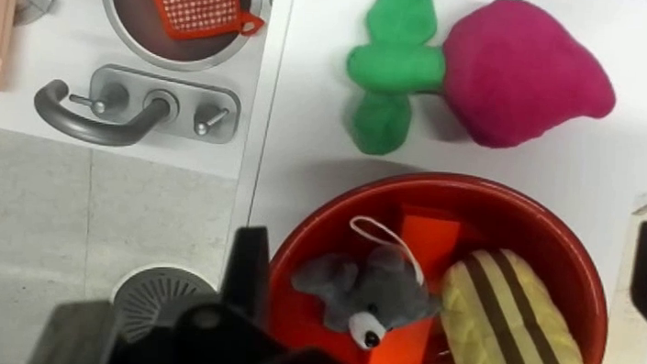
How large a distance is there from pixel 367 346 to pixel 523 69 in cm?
13.9

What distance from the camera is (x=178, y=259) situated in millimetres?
1297

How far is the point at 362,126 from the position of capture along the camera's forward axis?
318 mm

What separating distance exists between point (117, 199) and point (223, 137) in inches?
24.42

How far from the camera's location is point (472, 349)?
11.81 inches

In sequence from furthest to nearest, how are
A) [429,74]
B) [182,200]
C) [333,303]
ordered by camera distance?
[182,200]
[333,303]
[429,74]

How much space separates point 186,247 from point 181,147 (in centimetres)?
58.4

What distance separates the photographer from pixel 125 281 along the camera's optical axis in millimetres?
1324

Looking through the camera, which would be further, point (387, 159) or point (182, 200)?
point (182, 200)

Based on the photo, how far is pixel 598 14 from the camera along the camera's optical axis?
304 millimetres

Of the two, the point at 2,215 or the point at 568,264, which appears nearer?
the point at 568,264

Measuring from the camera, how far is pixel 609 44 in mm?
309

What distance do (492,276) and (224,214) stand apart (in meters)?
0.982

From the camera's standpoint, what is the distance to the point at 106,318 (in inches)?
4.42

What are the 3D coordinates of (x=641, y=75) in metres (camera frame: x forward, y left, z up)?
(0.313, -0.149, 0.050)

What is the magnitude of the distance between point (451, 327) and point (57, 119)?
1.302 ft

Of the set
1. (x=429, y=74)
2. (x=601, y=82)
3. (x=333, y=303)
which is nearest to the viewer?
(x=601, y=82)

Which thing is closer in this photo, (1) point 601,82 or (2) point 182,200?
(1) point 601,82

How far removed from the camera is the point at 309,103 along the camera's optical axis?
324 millimetres

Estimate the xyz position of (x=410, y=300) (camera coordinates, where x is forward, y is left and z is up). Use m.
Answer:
(0.305, -0.040, -0.054)

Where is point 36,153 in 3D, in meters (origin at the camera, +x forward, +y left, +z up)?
(1.245, 0.528, 0.052)

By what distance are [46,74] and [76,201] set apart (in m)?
0.599

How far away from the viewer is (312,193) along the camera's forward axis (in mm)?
339
